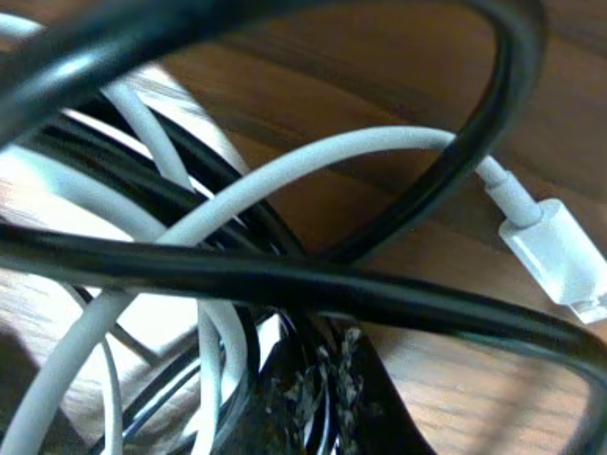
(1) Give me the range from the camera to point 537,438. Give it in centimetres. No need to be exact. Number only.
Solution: 10
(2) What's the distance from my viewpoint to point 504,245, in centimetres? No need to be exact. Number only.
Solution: 8
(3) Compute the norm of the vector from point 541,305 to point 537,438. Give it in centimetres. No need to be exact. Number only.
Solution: 3
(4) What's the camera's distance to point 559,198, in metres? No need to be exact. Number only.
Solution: 0.08
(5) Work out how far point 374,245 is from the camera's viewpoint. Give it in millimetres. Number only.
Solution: 81
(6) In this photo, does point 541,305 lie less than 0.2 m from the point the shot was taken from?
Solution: yep
